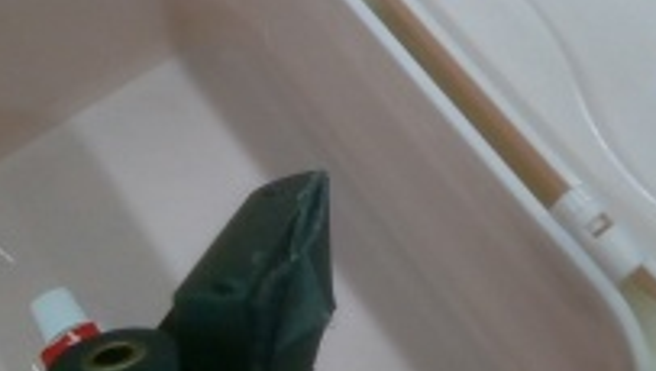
The surface at x=75, y=291 and the surface at x=117, y=53 sit about 9 cm from each other.
From the lens, the surface at x=366, y=237 is about 26 cm away.
The surface at x=75, y=291 lies at roughly 28 cm from the camera.
In camera coordinates, the surface at x=117, y=53 has a depth of 29 cm.
Relative to the camera, the surface at x=305, y=66 sits at a depth of 26 cm.
Measured from the camera, the surface at x=269, y=37 is 28 cm away.
The depth of the surface at x=218, y=172 is 28 cm.
